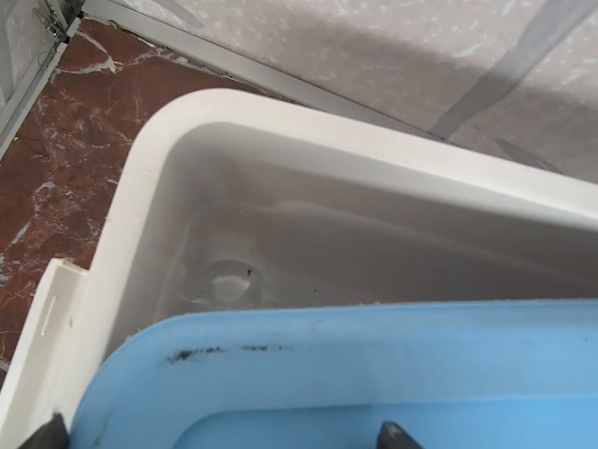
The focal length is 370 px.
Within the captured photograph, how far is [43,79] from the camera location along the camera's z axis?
0.302m

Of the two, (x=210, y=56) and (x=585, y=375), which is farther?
(x=210, y=56)

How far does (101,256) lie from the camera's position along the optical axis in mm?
127

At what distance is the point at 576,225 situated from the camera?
166mm

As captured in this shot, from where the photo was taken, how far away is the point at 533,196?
0.524 ft

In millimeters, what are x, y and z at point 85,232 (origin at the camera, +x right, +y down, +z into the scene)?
(-173, 6, 269)

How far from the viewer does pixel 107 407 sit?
0.244 ft

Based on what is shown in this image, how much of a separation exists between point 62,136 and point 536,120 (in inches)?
15.43

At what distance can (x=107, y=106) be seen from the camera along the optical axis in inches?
11.81

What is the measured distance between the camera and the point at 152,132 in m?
0.136

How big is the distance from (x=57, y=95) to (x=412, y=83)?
12.15 inches

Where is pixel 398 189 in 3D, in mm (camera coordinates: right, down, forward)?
(38, -13, 163)

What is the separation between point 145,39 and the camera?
32.6 centimetres

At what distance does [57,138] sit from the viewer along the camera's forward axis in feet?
0.925

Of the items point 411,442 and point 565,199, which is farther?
point 565,199

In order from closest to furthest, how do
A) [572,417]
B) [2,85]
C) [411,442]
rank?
[411,442] < [572,417] < [2,85]

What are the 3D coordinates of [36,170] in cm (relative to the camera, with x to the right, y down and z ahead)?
(-21.9, -4.3, 27.1)

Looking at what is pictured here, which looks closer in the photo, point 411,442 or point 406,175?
point 411,442

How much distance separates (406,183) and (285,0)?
8.54 inches

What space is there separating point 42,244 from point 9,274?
0.108 ft

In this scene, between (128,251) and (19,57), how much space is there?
338mm

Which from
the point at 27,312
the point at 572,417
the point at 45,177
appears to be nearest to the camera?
the point at 572,417

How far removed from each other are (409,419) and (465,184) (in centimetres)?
8.8
